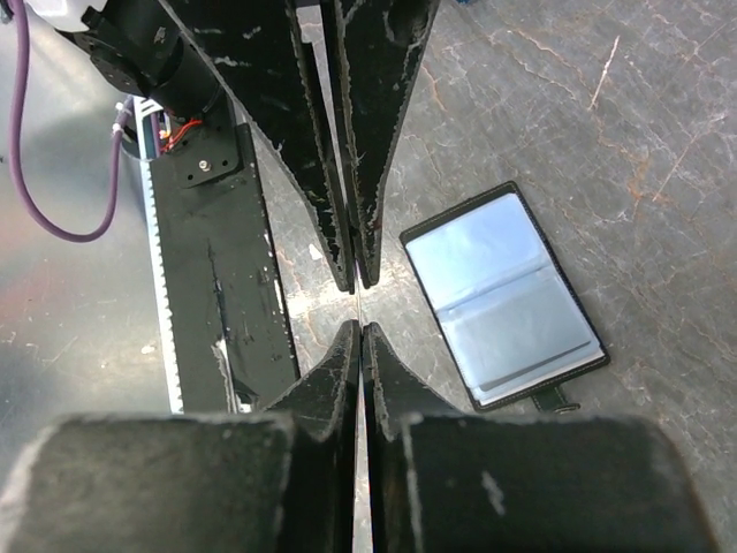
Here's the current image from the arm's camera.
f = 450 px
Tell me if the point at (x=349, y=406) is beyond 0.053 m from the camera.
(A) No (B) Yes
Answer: B
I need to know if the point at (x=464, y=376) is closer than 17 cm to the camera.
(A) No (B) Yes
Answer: A
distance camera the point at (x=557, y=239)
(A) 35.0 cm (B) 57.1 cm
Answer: A
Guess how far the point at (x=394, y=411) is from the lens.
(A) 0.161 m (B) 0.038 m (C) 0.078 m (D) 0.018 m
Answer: C
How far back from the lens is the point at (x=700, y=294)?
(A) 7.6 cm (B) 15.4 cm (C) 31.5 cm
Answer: C
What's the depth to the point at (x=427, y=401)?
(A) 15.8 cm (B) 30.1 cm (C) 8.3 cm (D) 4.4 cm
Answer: C
